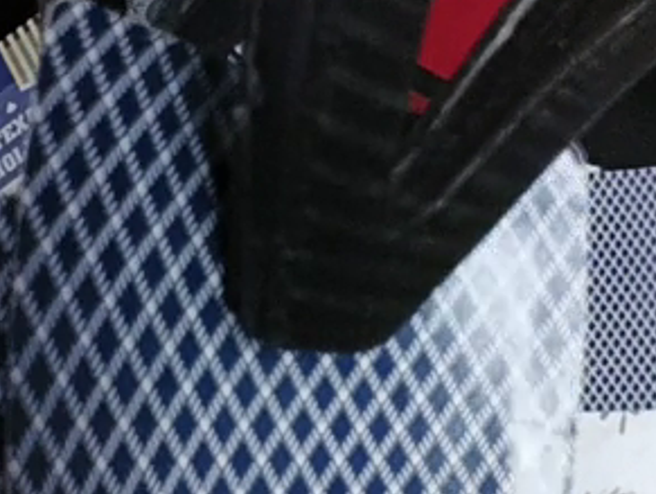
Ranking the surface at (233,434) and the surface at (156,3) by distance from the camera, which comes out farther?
The surface at (156,3)
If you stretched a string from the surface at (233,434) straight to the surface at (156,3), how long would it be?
About 27.8 centimetres
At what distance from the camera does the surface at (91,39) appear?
About 5.9 centimetres
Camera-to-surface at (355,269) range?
About 6.2 centimetres
